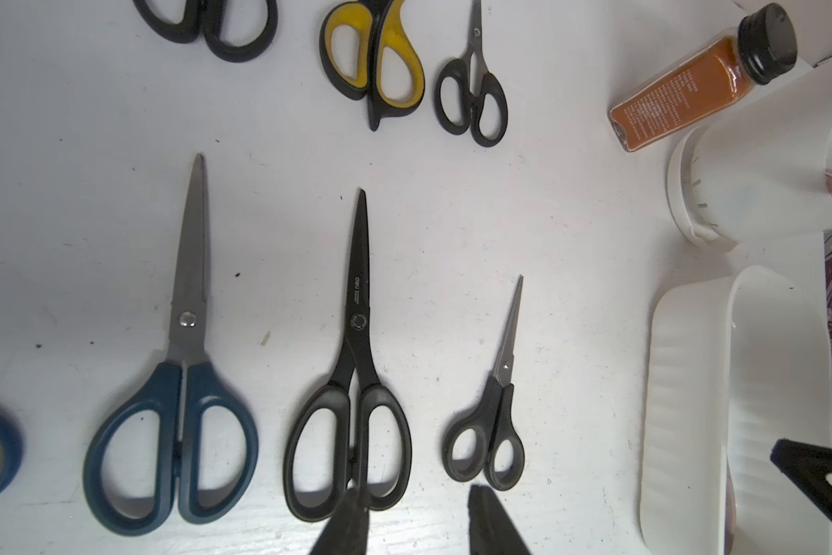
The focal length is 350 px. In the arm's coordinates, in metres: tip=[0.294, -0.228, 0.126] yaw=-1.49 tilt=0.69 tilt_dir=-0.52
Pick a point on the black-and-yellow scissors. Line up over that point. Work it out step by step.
Black-and-yellow scissors: at (383, 29)
Where the gripper would land: (339, 417)
Gap right in the image ≈ 0.023 m
Gap up in the image ≈ 0.220 m
Image right, in the arm's axes = (cos(yaw), sin(yaw)) = (cos(-1.49), sin(-1.49)) = (0.081, -0.997)
Image up, in the arm's axes = (-sin(yaw), cos(yaw)) = (0.997, 0.081)
Move = gap right · image right + gap up · image up = 0.023 · (0.081, -0.997) + 0.220 · (0.997, 0.081) = (0.221, -0.005) m
Target = tip + move = (0.294, -0.228) + (0.221, -0.005) = (0.515, -0.233) m
Length of the move = √(0.221² + (-0.005)²) = 0.221 m
Lined up before moving (within 0.02 m)? 0.221 ≥ 0.02, so no
